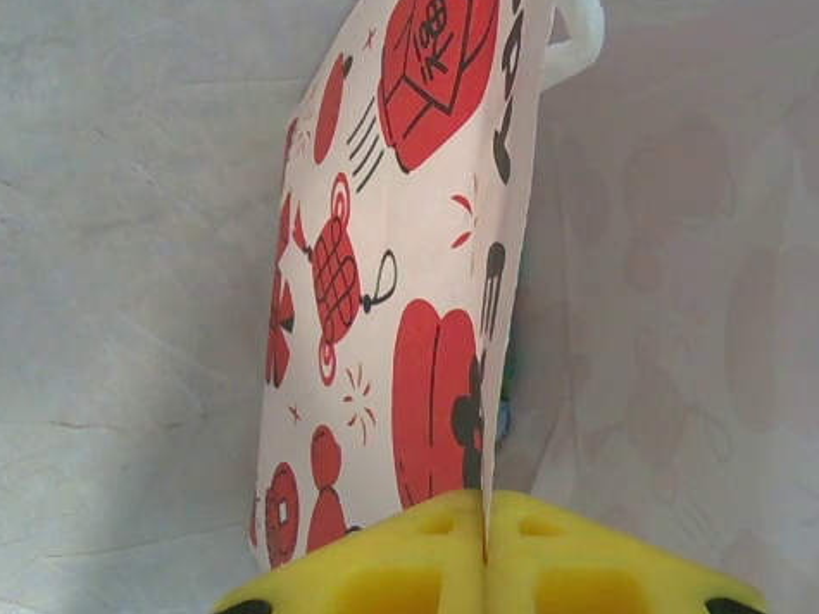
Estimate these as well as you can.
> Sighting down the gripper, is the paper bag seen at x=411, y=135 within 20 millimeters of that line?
no
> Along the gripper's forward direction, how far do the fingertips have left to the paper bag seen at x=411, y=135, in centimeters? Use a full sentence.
For the fingertips to be even with the paper bag seen at x=411, y=135, the arm must advance 6.5 centimeters.
